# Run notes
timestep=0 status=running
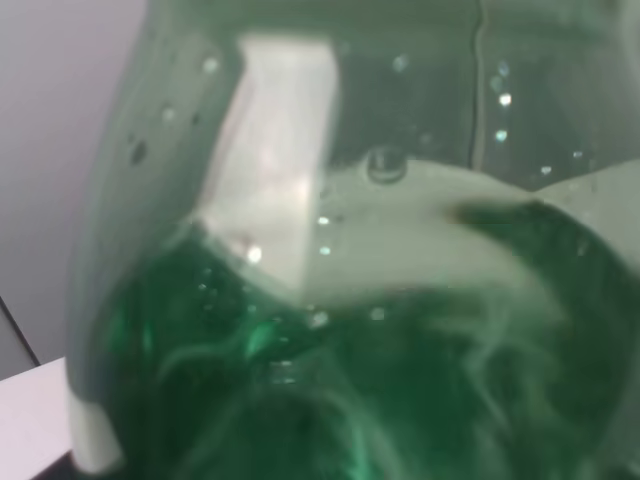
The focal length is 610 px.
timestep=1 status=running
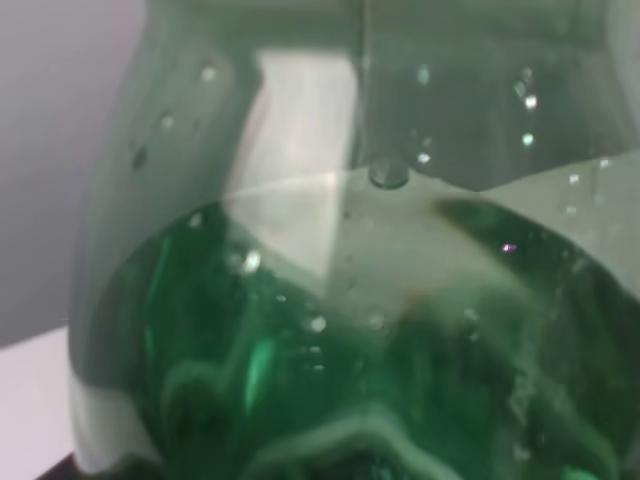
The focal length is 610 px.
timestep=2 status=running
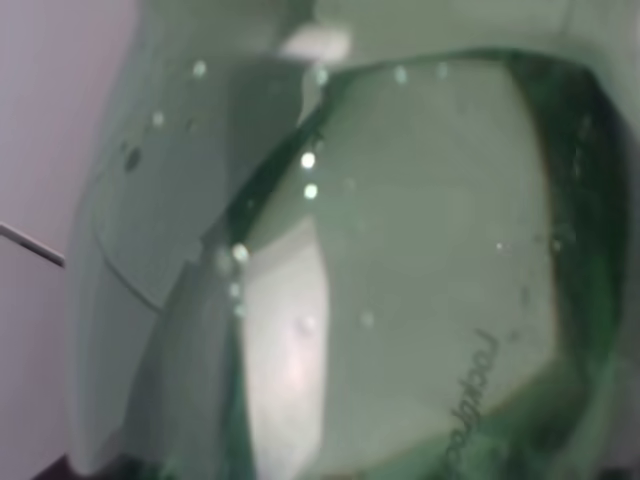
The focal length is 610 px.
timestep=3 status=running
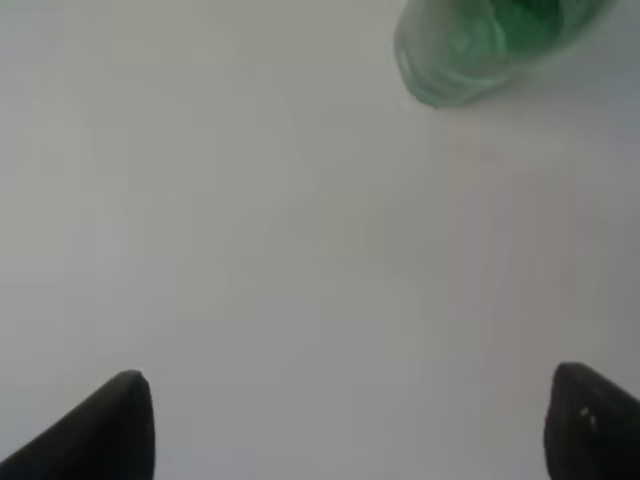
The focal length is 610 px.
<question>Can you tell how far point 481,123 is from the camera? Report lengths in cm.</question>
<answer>37.3</answer>
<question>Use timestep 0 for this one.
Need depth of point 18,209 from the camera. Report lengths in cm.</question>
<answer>39.4</answer>
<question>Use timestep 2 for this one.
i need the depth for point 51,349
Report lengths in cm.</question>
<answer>39.0</answer>
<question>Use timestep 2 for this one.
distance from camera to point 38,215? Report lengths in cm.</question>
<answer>37.8</answer>
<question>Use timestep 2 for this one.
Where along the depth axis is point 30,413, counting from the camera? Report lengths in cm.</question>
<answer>38.8</answer>
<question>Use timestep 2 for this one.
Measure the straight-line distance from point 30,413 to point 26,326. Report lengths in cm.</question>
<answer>5.6</answer>
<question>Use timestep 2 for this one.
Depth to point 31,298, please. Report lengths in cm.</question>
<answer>38.2</answer>
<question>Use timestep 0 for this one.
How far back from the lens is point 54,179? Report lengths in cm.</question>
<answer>39.2</answer>
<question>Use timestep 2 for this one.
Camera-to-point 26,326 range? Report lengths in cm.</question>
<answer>38.3</answer>
